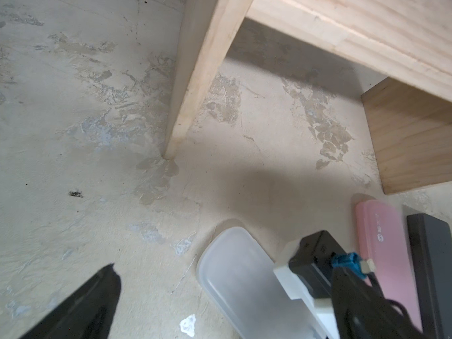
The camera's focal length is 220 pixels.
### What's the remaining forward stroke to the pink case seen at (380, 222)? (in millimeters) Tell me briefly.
197 mm in the pointing direction.

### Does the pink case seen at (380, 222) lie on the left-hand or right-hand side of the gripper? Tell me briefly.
Right for the pink case seen at (380, 222).

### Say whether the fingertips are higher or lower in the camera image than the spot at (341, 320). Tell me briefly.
The fingertips are higher in the camera image.

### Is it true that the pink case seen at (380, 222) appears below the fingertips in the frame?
No.

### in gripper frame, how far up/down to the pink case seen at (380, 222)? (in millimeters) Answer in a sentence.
It's 158 mm down.

